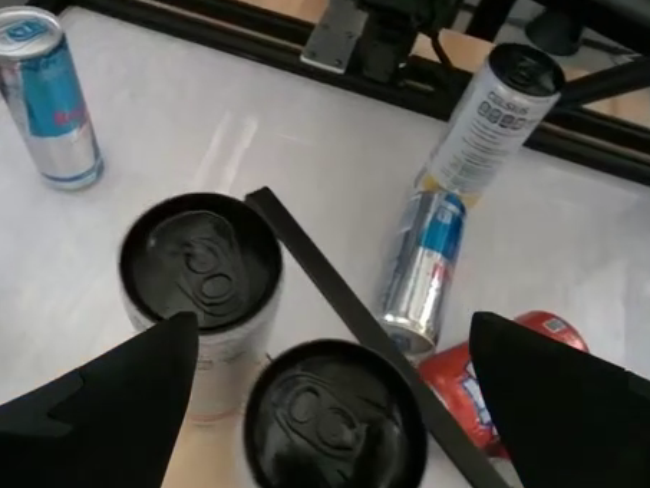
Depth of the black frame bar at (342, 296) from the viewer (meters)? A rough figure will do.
about 0.18m
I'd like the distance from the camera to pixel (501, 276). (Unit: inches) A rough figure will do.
about 17in
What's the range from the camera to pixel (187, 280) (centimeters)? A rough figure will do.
about 15cm
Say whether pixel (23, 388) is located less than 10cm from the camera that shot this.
nope
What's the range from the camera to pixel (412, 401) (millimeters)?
about 143mm
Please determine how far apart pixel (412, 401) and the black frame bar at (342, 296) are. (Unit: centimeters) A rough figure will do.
about 5cm
